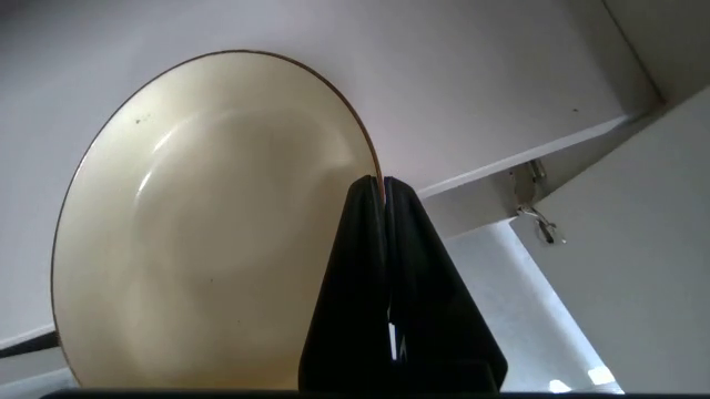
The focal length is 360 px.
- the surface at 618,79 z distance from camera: 0.159 metres
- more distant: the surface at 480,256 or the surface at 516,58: the surface at 480,256
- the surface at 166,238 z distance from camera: 0.179 metres
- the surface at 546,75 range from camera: 0.164 metres
